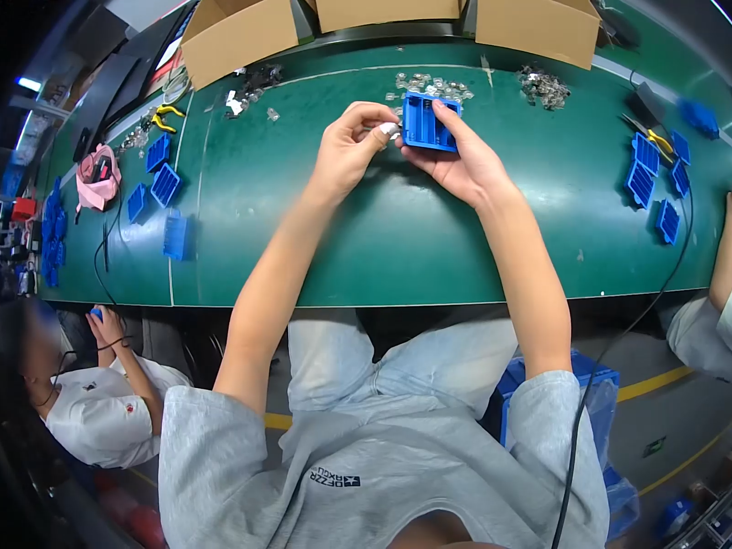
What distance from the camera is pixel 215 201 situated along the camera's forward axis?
0.409m

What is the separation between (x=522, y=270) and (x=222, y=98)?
568 millimetres

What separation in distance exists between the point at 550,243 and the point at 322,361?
1.387 feet

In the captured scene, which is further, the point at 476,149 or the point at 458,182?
the point at 458,182

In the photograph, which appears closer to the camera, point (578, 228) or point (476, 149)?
point (476, 149)

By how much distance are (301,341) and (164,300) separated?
28.1 centimetres

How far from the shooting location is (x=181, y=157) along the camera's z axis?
0.420 metres

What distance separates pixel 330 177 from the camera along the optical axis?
0.959 feet

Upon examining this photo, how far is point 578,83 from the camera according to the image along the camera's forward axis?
0.294 m

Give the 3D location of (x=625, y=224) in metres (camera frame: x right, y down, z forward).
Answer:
(0.419, -0.088, 0.306)

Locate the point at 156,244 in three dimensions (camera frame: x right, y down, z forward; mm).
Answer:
(-411, -60, 431)

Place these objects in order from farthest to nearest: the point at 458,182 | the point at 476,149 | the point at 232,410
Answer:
the point at 458,182 → the point at 476,149 → the point at 232,410

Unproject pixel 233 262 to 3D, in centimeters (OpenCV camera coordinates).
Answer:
(-20.9, -1.9, 40.7)

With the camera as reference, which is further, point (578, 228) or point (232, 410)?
point (578, 228)

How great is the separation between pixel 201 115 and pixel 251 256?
0.311m

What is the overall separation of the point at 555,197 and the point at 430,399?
0.388 meters

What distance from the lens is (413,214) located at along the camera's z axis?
365 millimetres

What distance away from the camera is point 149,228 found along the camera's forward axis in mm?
439

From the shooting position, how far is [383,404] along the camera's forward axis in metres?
0.434

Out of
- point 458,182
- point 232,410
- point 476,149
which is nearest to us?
point 232,410

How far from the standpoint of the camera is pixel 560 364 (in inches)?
10.64

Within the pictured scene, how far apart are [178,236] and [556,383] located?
0.598 m

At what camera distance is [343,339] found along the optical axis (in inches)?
19.77
